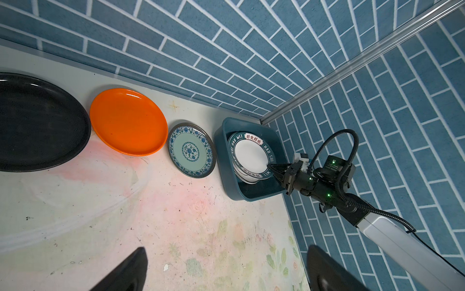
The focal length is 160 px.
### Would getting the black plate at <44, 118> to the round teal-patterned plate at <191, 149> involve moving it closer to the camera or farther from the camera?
Farther

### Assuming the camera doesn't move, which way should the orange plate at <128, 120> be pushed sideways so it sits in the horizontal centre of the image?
Right

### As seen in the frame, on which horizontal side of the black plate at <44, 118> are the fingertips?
Right

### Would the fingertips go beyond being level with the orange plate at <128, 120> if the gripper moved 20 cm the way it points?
No

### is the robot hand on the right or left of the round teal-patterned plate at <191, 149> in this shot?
Right

